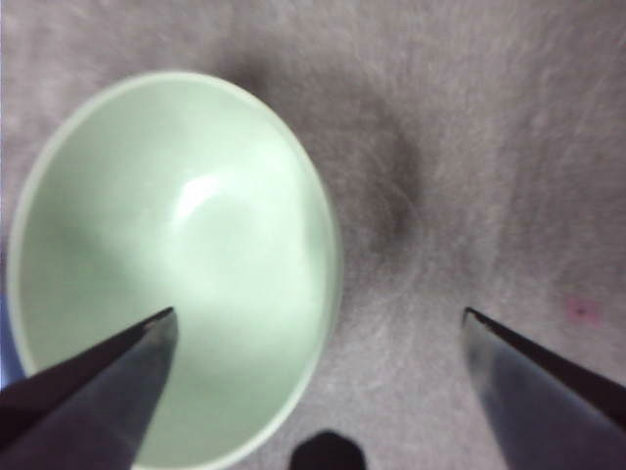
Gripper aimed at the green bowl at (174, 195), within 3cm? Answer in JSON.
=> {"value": false}
